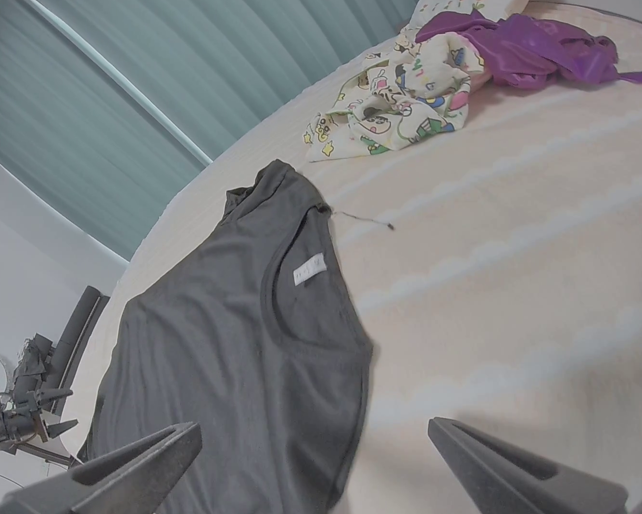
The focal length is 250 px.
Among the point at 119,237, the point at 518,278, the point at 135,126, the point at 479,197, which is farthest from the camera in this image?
the point at 119,237

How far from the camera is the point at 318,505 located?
0.090 m

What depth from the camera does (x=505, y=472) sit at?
42mm

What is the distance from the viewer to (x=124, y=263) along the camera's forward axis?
2.201 metres

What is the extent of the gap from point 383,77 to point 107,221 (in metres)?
2.567

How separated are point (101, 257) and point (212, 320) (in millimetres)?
2691

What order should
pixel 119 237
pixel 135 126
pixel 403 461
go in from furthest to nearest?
pixel 119 237, pixel 135 126, pixel 403 461

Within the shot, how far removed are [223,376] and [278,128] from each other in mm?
793

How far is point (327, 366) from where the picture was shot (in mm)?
149

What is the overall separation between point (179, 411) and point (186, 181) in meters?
1.929

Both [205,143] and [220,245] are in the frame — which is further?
[205,143]

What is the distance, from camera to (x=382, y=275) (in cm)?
18.2

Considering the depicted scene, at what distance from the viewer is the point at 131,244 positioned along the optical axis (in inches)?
83.39

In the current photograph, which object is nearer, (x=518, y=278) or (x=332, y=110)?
(x=518, y=278)

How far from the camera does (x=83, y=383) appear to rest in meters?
0.534

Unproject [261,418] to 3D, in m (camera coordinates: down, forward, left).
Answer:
(0.110, 0.146, 0.041)

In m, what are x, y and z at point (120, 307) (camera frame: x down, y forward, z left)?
(0.144, 0.671, 0.666)

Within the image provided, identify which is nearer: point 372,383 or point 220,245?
point 372,383

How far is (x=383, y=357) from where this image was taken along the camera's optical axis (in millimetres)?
140

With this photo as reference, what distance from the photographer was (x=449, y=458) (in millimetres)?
65

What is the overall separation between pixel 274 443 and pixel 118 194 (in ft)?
7.868

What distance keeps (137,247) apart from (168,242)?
195.6 centimetres

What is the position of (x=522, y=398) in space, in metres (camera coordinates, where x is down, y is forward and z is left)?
(0.061, 0.086, -0.097)
